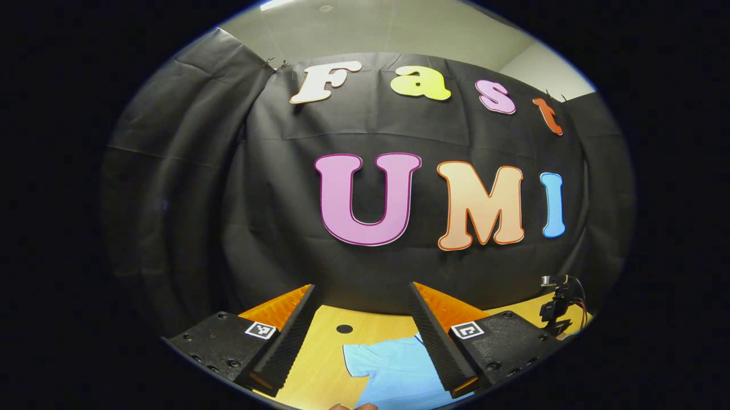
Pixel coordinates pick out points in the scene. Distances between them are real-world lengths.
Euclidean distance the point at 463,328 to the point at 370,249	45.6 cm.
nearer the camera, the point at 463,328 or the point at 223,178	The point at 463,328.
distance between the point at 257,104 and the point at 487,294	123.5 cm.
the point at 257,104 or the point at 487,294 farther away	The point at 257,104.
